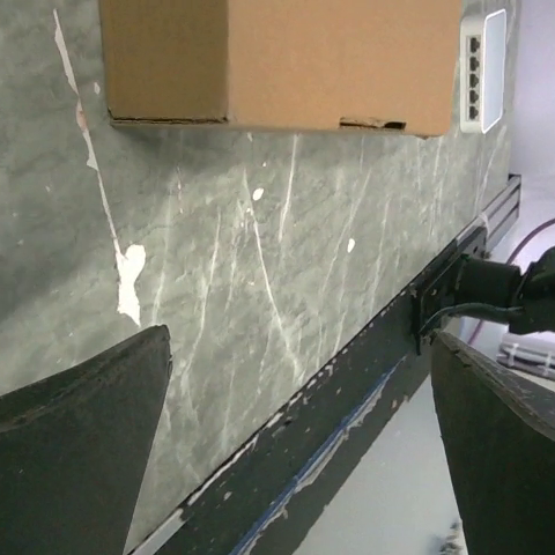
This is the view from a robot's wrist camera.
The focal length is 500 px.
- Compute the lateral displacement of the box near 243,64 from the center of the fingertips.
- Left: 1.7 centimetres.
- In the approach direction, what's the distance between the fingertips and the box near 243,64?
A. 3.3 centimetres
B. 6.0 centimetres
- B
